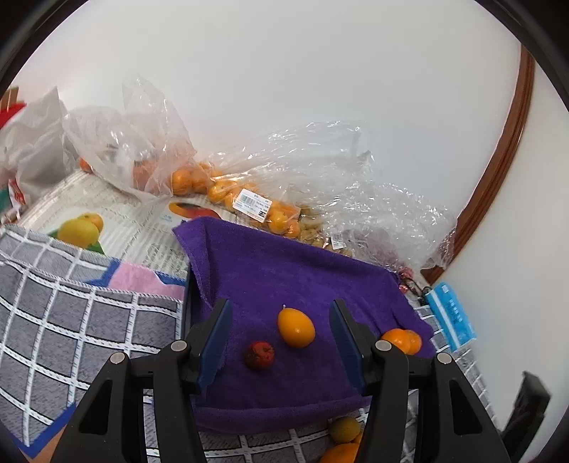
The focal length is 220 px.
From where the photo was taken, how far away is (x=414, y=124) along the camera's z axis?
373 mm

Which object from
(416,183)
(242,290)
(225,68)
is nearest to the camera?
(242,290)

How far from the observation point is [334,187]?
1.246 feet

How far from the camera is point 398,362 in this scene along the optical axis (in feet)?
0.21

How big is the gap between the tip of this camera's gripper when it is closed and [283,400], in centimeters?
9.2

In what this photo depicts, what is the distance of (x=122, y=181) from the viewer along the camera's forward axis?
22.5 centimetres

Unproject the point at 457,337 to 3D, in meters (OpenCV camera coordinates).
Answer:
(0.361, 0.182, 0.310)

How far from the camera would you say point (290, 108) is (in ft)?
1.12

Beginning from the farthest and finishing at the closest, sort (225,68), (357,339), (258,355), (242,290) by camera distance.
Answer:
1. (225,68)
2. (242,290)
3. (258,355)
4. (357,339)

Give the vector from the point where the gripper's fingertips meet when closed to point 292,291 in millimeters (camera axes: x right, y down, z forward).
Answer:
(14, 18, 131)

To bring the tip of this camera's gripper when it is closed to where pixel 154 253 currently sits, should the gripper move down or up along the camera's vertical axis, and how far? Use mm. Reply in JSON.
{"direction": "up", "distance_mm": 29}

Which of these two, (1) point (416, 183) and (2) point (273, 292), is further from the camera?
(1) point (416, 183)

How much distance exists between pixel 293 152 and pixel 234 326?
27.8cm

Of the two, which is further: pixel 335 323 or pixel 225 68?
pixel 225 68

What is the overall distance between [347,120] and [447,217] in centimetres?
26.0

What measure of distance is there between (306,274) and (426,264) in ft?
1.47

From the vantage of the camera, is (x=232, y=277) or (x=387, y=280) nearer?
(x=232, y=277)

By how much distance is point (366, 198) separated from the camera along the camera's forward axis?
36.5cm

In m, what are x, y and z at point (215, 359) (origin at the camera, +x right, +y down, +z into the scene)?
(-0.027, 0.046, 0.080)

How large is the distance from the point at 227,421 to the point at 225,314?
6.9 centimetres

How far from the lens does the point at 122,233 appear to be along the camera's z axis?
7.87 inches

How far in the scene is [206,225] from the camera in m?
0.23

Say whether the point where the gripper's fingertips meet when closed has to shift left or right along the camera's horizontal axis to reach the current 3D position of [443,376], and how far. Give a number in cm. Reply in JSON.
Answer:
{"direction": "right", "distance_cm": 5.7}

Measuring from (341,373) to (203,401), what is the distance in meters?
0.14

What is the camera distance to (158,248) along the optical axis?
21.6 cm

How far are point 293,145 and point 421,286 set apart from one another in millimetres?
484

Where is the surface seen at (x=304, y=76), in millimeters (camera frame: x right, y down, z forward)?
(42, -309, 305)
